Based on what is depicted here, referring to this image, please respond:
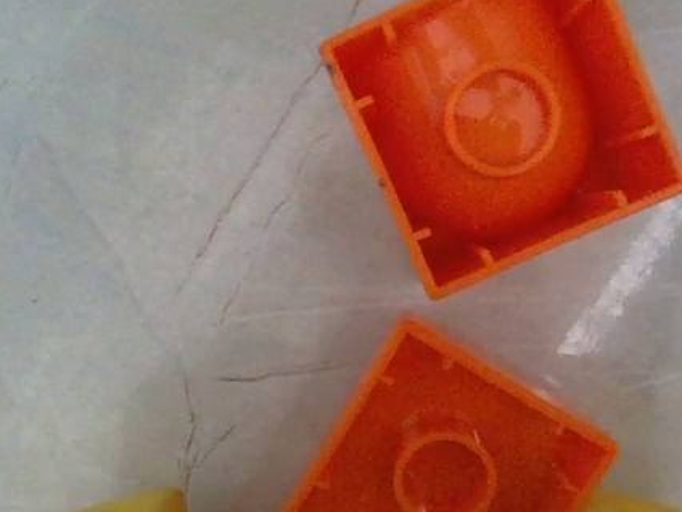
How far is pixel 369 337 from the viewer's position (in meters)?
0.091

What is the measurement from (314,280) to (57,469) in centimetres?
5.0

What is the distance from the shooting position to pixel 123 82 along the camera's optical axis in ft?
0.300

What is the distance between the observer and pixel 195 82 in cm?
9.1

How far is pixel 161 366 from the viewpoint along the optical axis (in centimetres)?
9.4

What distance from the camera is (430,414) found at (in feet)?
0.270

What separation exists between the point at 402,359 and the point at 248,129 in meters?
0.039

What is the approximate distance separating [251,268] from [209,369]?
0.016 m

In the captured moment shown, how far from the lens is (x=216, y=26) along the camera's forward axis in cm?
9.0

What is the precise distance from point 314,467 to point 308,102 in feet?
0.163

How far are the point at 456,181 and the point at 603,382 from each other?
40 millimetres

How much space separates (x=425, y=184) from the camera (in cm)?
7.6

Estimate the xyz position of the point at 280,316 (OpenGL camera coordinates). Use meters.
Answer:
(-0.009, -0.009, -0.092)

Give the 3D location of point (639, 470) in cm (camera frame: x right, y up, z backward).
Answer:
(4.4, -3.2, -9.0)

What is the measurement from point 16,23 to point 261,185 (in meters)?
0.042

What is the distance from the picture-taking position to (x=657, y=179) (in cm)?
7.2

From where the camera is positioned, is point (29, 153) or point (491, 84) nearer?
point (491, 84)

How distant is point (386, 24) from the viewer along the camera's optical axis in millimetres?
71

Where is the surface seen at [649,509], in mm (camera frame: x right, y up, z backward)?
(39, -32, -77)
